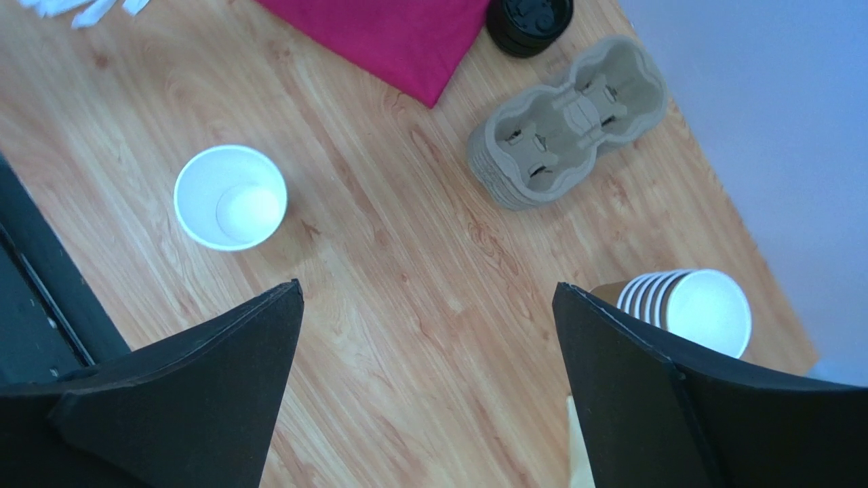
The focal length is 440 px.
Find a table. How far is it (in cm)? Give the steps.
Location: (428, 234)
Edge pixels: (63, 244), (755, 244)
Apparent size = 755 − 63 = 692 px
Real size ≈ 81.9 cm
Distance = focal length × real size ÷ apparent size = 440 × 81.9 ÷ 692 = 52.1 cm
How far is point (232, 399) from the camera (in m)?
0.098
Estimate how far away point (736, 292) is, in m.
0.391
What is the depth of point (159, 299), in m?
0.423
